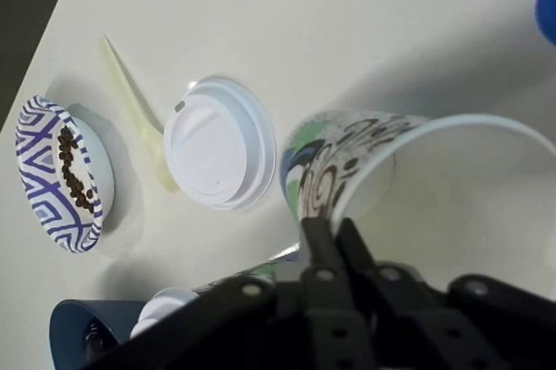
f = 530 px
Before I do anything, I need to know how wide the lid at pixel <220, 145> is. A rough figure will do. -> 8 cm
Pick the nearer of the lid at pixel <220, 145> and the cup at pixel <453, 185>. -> the cup
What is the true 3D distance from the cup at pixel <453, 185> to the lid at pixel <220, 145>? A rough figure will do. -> 17 cm
